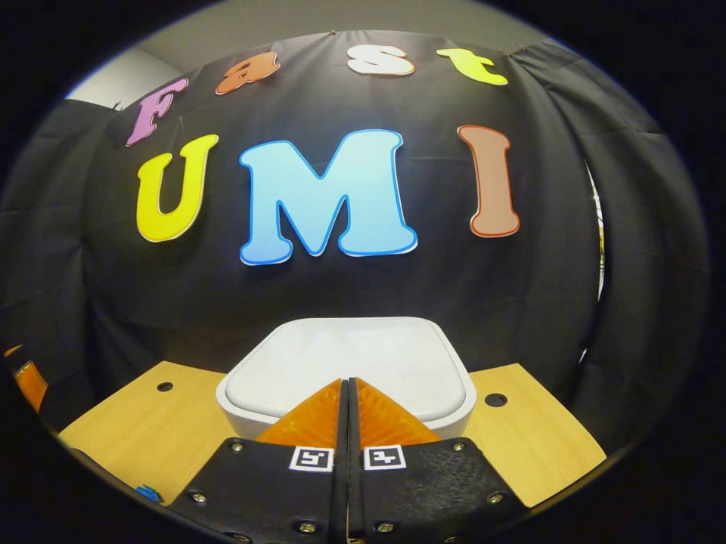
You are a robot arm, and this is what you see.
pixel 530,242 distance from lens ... 0.490m.
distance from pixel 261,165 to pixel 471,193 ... 0.445m.
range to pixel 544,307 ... 0.503m.
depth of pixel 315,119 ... 0.426m.
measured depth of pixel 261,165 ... 0.425m.
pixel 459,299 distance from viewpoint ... 0.506m.
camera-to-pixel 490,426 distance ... 0.330m.
